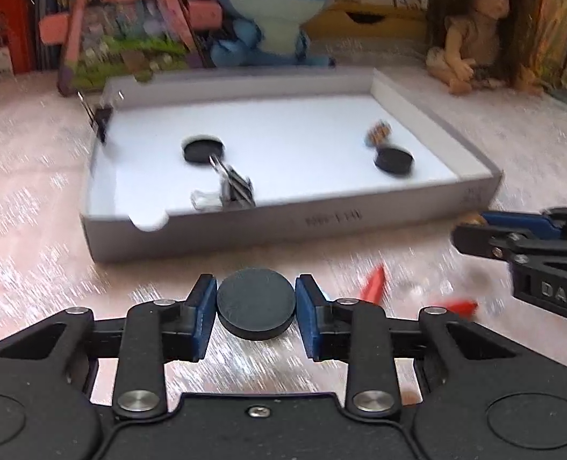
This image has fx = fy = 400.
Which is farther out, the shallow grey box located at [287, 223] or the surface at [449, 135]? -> the surface at [449, 135]
